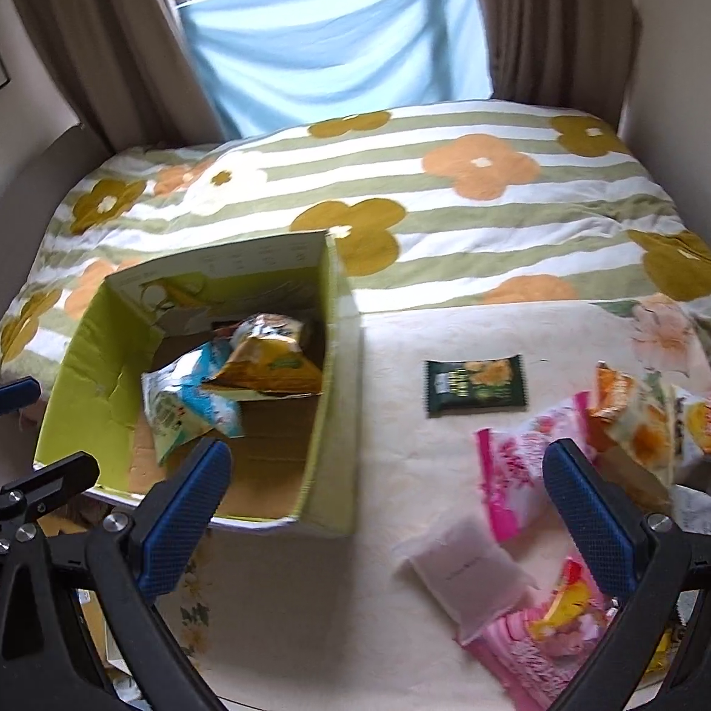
What gripper opening do I need for the dark green packet at x=474, y=386? 50 millimetres
What's farther from the viewpoint: the dark green packet at x=474, y=386 or the plain white packet at x=465, y=577? The dark green packet
Need to know how long the dark green packet at x=474, y=386 is before moving on. 96 millimetres
Guess how far the pink packet at x=517, y=474 is from the lens. 274 millimetres
Find the real distance, not the image one, between the box at x=335, y=408 and the plain white packet at x=465, y=577. 161 millimetres
